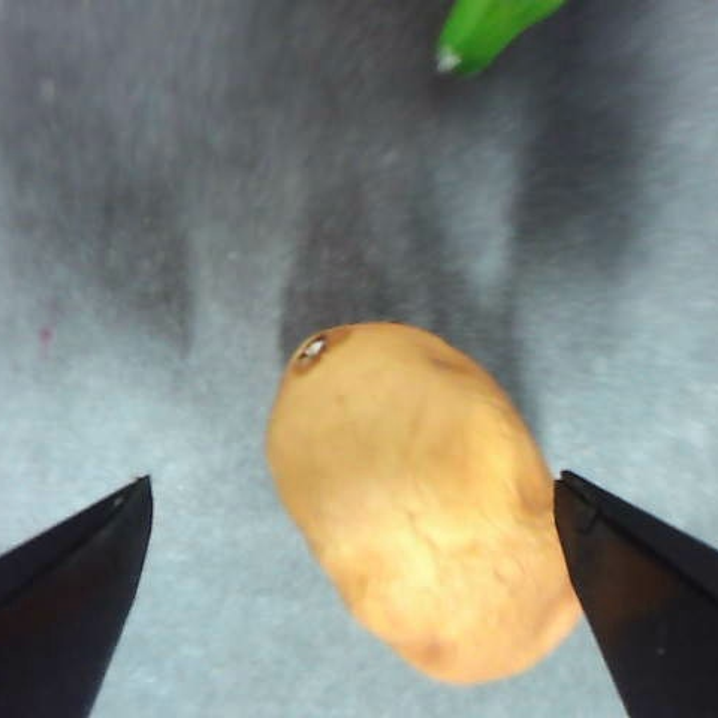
Input: how far should the hand go to the side and up or down to be in front of the potato at (x=412, y=477)
Give it in centimetres. Roughly is fine.
Output: 1 cm right / 1 cm up
Input: How far away from the viewer does the potato at (x=412, y=477) sit, in centimetres? Roughly is fine.
Output: 13 cm
